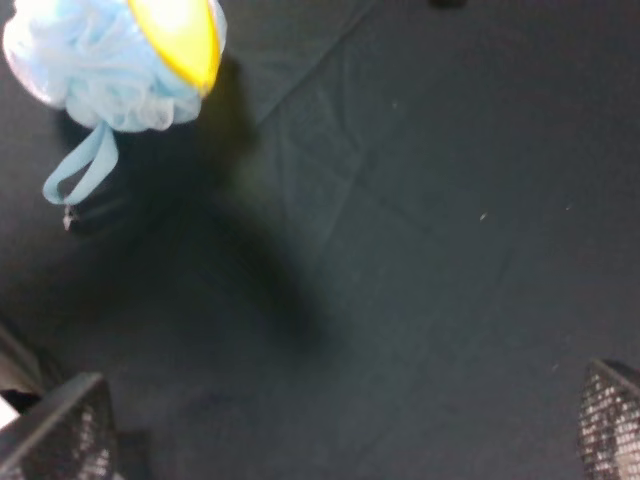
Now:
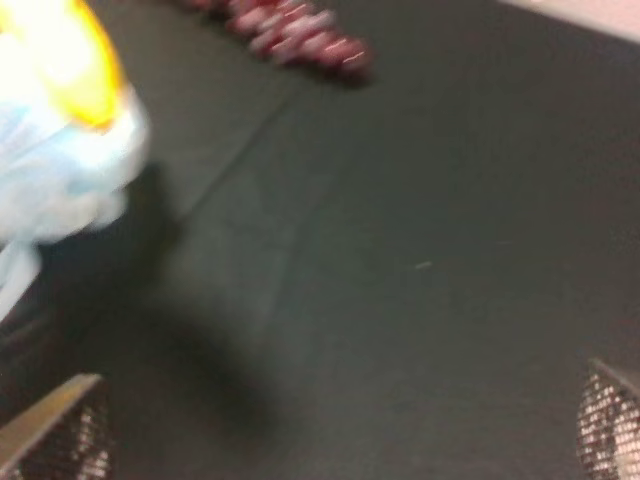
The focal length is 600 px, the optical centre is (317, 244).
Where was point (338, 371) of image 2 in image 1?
[378, 306]
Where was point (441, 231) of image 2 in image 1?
[504, 185]
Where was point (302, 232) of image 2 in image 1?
[368, 162]
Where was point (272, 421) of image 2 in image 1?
[312, 340]
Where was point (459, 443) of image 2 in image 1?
[473, 392]
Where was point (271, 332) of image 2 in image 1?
[323, 258]
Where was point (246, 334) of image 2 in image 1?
[300, 256]
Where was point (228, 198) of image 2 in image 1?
[302, 112]
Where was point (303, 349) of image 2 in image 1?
[350, 280]
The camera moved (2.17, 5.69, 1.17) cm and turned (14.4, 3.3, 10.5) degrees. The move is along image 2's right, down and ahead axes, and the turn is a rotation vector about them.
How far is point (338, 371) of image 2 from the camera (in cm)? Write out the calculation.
Match in image 1: (378, 306)
Lens distortion: small
Without the rotation = (378, 306) rotated by (-14.4, -3.3, -10.5) degrees = (371, 454)
Shift in y = 454 − 371 = 83 px
Pixels from centre = 454 − 244 = 210 px
Depth = (focal length × move down − pixels from centre × move ahead) / shift = (600 × 5.69 − 210 × 1.17) / 83 = (3414 − 245.7) / 83 = 3168.3 / 83 = 38.2 cm
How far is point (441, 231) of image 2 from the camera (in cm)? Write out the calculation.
Match in image 1: (504, 185)
Lens distortion: small
Without the rotation = (504, 185) rotated by (-14.4, -3.3, -10.5) degrees = (467, 306)
Shift in y = 306 − 231 = 75 px
Pixels from centre = 306 − 244 = 62 px
Depth = (focal length × move down − pixels from centre × move ahead) / shift = (600 × 5.69 − 62 × 1.17) / 75 = (3414 − 72.54) / 75 = 3341.46 / 75 = 44.6 cm
